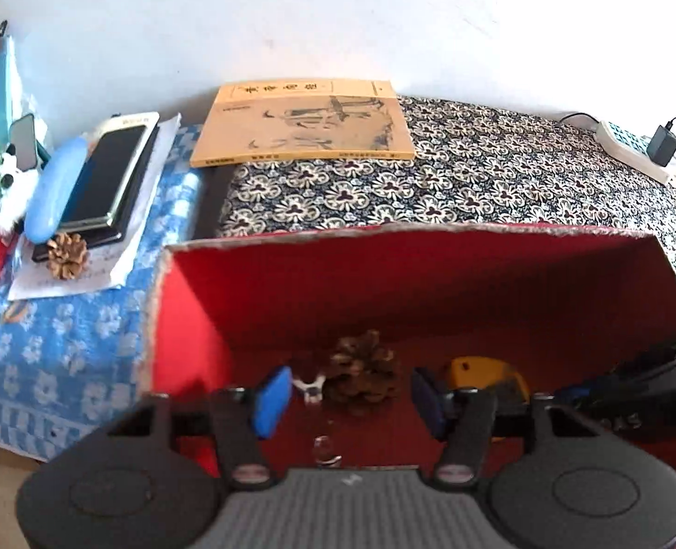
1. What depth does the camera see the spot at <93, 336> at (inches)? Digits only.
9.9
2. I'd like the distance from the camera to the spot at <364, 70>. Give it in inches. Digits only.
17.0
3. For this image, determine the depth of the spot at <427, 179>. Give it in inches. Digits only.
13.7
4. The spot at <93, 336> is how far from the spot at <427, 179> (inches)? Digits only.
14.4
5. please estimate depth for the spot at <435, 175>
Give it in inches. Digits only.
13.9
